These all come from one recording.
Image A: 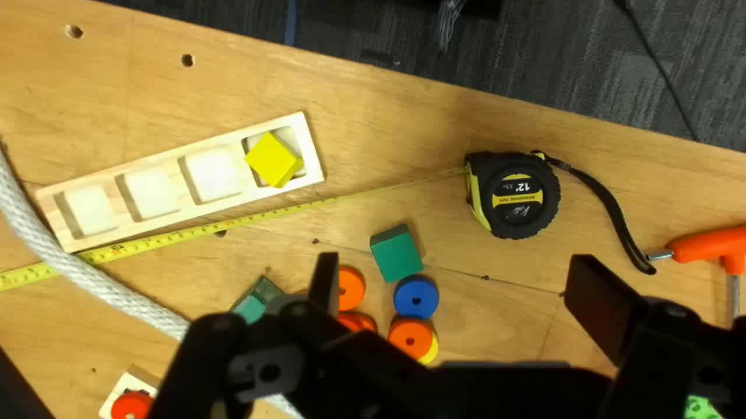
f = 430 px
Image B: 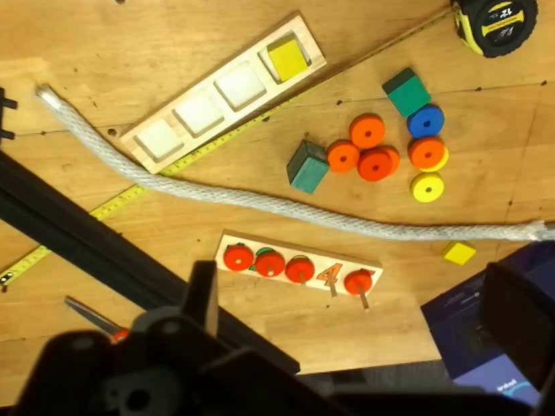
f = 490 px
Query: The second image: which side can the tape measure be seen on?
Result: right
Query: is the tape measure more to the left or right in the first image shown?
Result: right
